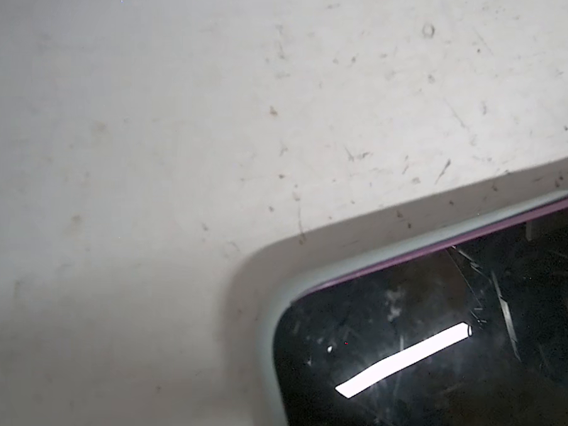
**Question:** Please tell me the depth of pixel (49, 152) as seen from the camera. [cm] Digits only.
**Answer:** 8.6

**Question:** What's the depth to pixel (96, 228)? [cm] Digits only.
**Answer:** 8.8

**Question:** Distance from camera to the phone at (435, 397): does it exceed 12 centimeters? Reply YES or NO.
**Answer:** NO

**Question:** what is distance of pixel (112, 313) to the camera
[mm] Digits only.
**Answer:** 89

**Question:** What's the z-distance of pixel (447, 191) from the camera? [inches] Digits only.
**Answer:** 4.1

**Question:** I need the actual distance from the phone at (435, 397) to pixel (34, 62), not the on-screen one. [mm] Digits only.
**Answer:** 102

